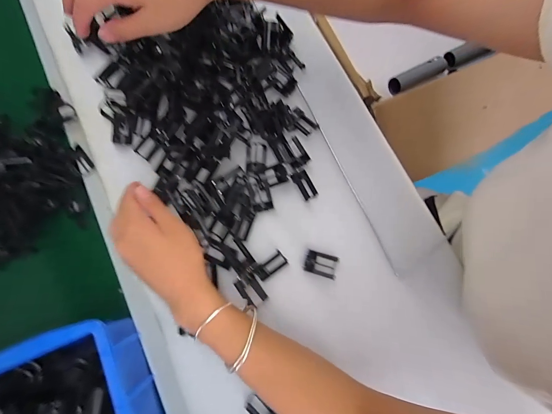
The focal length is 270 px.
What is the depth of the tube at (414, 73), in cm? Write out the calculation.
Edge pixels: (388, 89), (446, 62)
Physical size ~ 14.0 cm
Apparent size = sqrt((446 - 388)**2 + (89 - 62)**2) = 64 px
Depth = focal length * physical size / apparent size = 270 * 14.0 / 64 = 59.1 cm
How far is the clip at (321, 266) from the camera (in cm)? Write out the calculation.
Edge pixels: (304, 260), (336, 269)
Physical size ~ 4.5 cm
Apparent size = sqrt((336 - 304)**2 + (269 - 260)**2) = 33 px
Depth = focal length * physical size / apparent size = 270 * 4.5 / 33 = 36.8 cm
